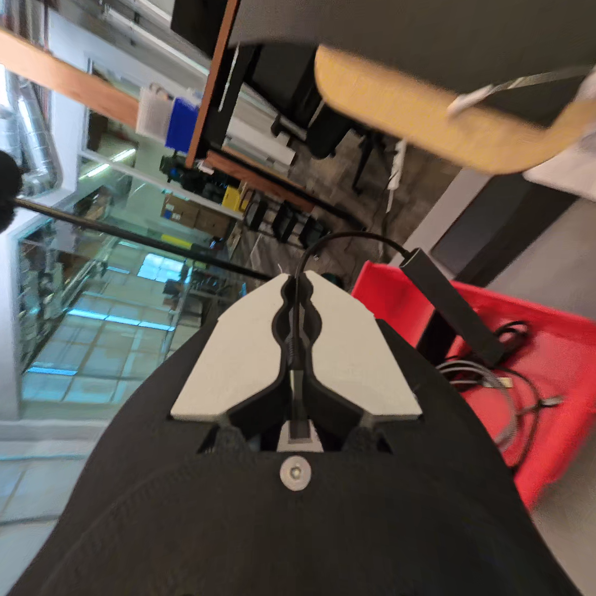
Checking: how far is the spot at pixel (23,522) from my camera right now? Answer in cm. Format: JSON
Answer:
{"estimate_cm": 308.9}
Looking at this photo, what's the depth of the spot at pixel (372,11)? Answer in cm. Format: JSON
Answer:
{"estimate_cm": 22.2}
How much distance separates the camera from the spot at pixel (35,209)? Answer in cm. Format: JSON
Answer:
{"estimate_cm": 120.7}
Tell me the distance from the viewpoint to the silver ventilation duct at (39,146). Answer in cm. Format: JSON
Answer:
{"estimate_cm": 250.0}
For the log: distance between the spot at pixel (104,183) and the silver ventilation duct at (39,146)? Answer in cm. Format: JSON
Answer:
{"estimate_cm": 173.4}
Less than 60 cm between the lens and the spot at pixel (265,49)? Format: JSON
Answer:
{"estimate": false}
